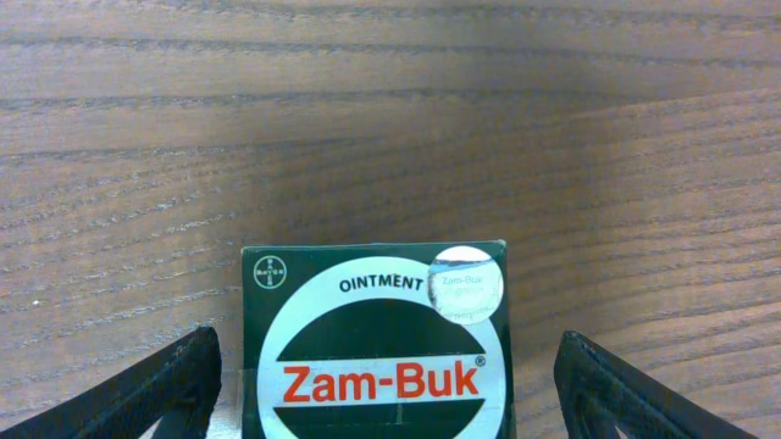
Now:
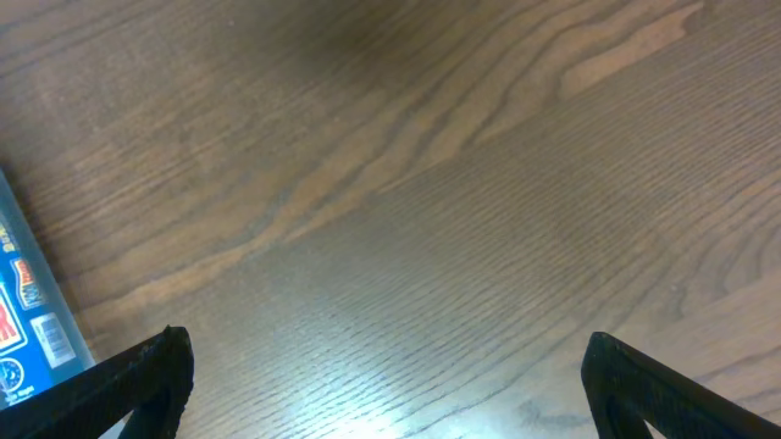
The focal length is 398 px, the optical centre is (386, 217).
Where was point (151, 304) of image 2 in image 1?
out of view
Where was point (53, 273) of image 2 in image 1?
out of view
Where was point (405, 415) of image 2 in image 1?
out of view
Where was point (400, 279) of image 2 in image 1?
out of view
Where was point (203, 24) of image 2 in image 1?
out of view
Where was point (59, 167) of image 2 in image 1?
out of view
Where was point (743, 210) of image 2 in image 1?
out of view
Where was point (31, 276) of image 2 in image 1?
out of view
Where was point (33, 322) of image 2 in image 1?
out of view
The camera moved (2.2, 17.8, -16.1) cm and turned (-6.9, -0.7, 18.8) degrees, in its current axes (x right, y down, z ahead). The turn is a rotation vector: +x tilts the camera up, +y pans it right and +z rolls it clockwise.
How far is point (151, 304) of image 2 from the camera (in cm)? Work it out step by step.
Same point in image 1: out of view, so can't triangulate
Depth: about 28.0 cm
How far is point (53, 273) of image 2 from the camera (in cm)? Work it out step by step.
Same point in image 1: out of view, so can't triangulate
Depth: about 27.5 cm
